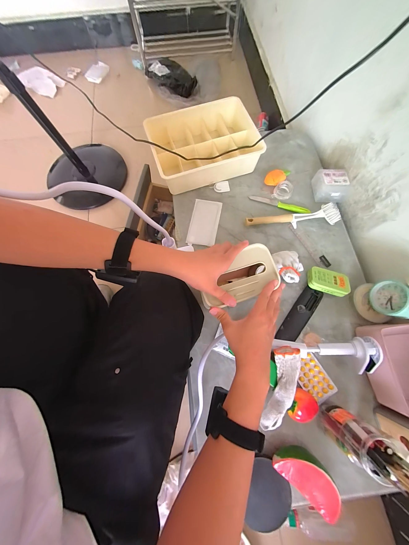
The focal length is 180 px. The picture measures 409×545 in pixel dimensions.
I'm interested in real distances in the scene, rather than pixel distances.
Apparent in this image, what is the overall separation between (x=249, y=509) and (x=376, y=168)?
0.785 m

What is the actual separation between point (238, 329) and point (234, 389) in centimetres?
9.1

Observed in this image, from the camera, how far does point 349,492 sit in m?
0.366

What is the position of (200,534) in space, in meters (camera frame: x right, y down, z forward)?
(-0.004, 0.283, 0.193)

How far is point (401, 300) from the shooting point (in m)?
0.383

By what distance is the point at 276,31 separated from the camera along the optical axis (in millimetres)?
766

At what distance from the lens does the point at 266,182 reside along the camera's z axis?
0.547m

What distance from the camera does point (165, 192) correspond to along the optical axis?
71.4cm

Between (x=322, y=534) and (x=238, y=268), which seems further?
(x=322, y=534)

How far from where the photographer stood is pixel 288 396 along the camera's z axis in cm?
34.9

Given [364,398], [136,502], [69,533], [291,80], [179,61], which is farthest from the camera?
[179,61]

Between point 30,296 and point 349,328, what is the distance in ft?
2.174

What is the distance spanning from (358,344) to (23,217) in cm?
61.1

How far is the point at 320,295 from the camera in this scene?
0.454 meters

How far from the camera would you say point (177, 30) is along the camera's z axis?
3.440 feet

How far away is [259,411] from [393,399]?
1.051 ft

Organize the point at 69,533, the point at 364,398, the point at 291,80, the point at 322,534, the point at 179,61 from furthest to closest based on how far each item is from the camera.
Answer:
the point at 179,61 > the point at 291,80 > the point at 322,534 > the point at 364,398 > the point at 69,533

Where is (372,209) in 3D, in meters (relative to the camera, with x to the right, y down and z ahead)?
(0.439, -0.165, 0.466)

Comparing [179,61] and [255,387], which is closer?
[255,387]

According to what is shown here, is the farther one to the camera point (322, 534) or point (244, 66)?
point (244, 66)

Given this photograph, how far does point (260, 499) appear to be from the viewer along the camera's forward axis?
346 mm

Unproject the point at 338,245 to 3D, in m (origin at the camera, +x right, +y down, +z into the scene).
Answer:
(0.381, -0.076, 0.507)

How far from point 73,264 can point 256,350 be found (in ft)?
0.993
